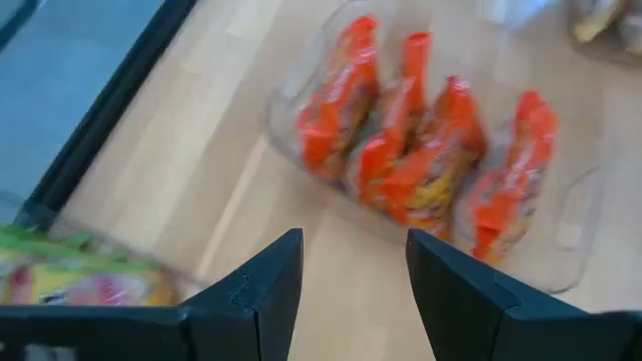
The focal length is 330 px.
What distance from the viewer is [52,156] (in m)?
0.324

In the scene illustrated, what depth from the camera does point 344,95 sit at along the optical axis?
253mm

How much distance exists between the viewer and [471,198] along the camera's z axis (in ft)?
0.783

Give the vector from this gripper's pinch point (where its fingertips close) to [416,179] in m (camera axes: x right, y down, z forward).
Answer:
(0.061, -0.022, 0.140)

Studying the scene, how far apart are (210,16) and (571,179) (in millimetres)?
471

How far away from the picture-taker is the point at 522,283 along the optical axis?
68mm

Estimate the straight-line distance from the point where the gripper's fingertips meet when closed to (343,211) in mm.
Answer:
228

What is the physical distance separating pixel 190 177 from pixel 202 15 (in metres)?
0.214

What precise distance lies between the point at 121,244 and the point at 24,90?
211 millimetres

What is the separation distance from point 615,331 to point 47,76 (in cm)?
48.6

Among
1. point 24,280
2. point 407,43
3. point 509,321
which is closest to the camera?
point 509,321

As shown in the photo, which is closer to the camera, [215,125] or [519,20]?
[215,125]

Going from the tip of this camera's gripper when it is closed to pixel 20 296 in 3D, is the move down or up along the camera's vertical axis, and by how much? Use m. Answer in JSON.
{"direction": "down", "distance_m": 0.047}

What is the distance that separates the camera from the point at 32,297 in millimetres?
190

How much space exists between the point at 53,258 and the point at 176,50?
0.890 feet

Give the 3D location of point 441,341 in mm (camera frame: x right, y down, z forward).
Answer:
(29, 39, 80)

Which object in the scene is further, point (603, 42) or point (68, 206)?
point (603, 42)

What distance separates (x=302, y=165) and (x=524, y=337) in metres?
0.305

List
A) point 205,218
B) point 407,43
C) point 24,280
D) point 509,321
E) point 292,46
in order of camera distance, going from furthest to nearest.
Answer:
point 292,46
point 205,218
point 407,43
point 24,280
point 509,321

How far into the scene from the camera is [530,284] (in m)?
0.330

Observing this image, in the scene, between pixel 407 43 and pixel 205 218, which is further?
pixel 205 218

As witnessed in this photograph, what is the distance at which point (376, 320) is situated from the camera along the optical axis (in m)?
0.305

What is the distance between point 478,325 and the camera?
0.064m

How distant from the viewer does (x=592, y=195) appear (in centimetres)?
36.2

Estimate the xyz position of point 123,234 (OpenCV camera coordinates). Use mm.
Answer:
(-192, 48, 309)

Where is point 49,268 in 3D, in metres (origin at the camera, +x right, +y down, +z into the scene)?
(-0.169, 0.052, 0.198)

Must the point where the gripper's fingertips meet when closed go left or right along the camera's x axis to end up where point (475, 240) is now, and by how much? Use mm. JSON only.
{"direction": "right", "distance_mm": 102}
